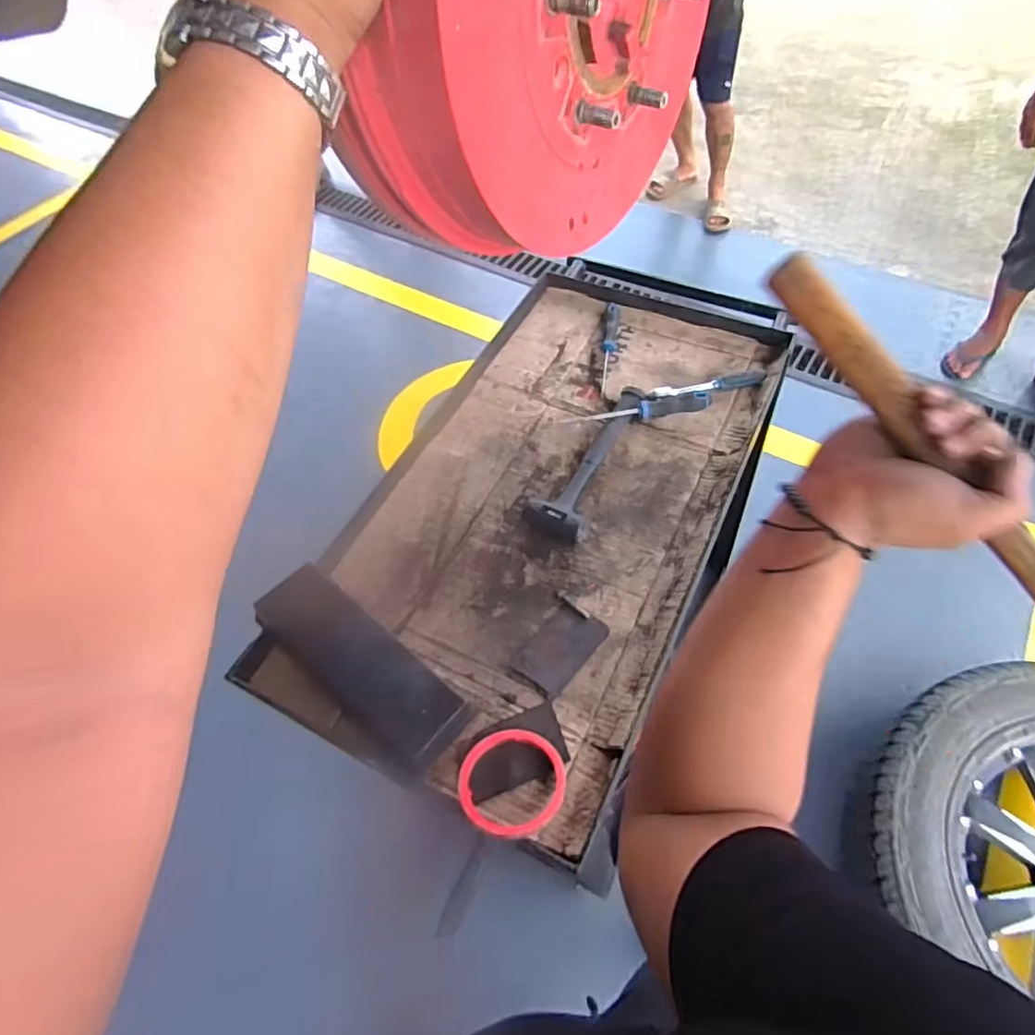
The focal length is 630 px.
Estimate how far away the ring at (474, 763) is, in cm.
67.0
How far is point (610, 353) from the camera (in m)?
1.049
